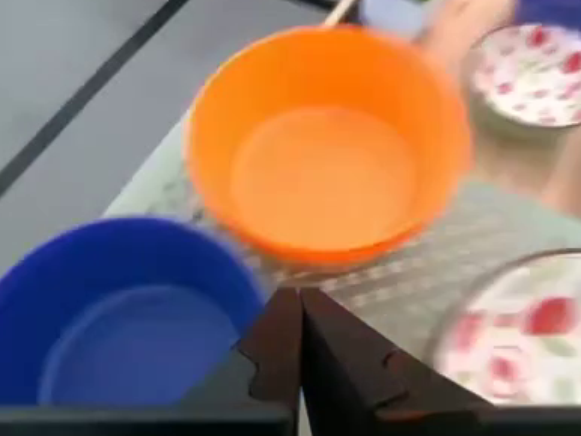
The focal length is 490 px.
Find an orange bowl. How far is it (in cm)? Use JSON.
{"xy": [328, 149], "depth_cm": 26.0}
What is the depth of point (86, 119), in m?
1.657
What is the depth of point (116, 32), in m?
1.884
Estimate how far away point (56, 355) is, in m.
0.210
